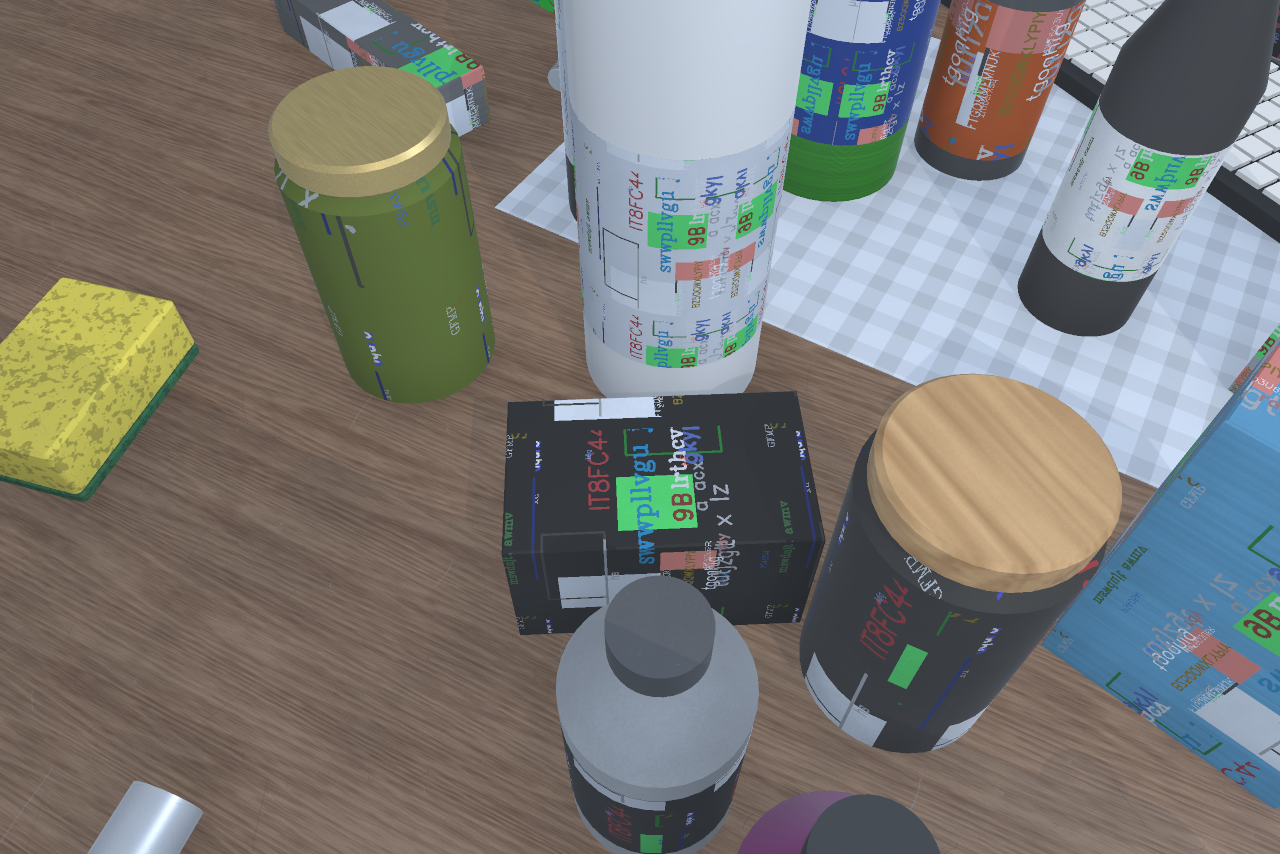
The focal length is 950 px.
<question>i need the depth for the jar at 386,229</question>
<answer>378 millimetres.</answer>
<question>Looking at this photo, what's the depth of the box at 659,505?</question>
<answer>354 millimetres.</answer>
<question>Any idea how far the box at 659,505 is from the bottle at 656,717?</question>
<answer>105 millimetres.</answer>
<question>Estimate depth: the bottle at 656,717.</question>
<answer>262 millimetres.</answer>
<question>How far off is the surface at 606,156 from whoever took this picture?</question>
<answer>353 millimetres.</answer>
